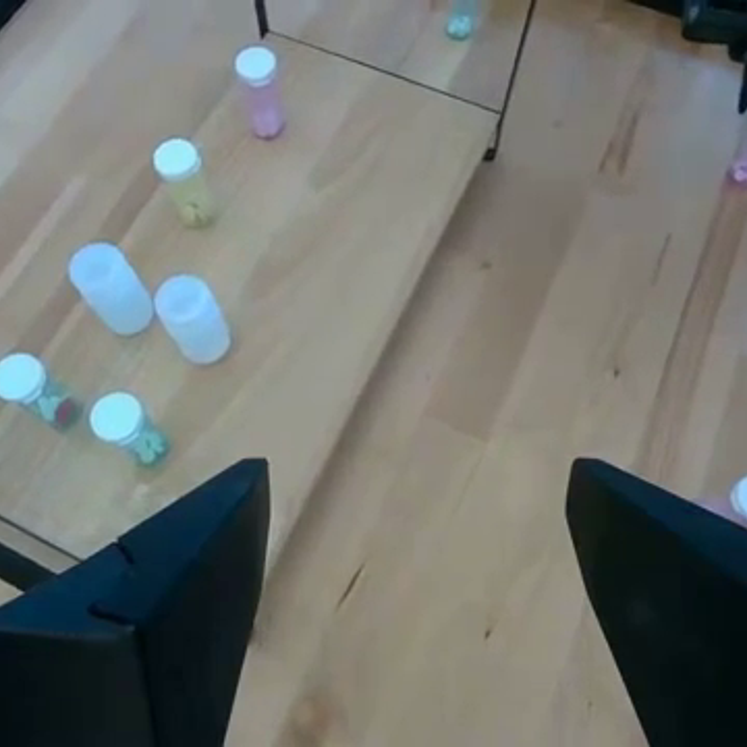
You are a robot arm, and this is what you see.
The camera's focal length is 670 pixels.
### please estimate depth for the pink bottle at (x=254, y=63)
0.436 m.

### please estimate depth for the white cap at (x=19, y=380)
0.358 m.

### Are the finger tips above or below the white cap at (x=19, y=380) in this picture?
Below.

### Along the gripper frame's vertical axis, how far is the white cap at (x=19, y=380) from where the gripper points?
Down by 0.068 m.

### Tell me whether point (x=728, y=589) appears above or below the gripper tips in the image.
Below.

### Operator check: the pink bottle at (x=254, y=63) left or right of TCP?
Left.

